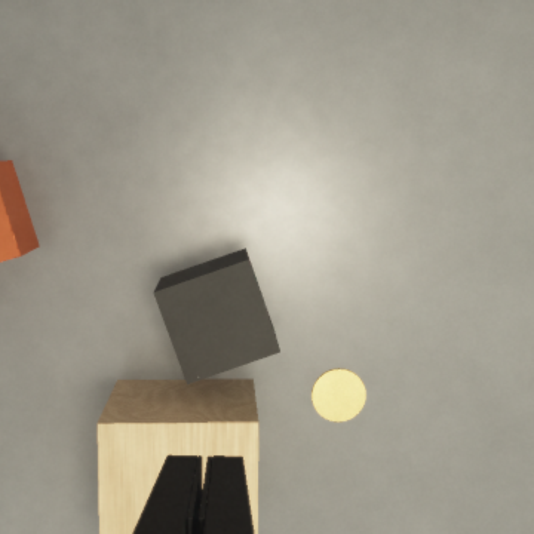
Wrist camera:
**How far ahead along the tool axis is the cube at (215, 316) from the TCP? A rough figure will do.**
219 mm

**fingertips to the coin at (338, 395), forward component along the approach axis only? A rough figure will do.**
259 mm

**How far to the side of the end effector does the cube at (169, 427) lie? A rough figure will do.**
26 mm to the left

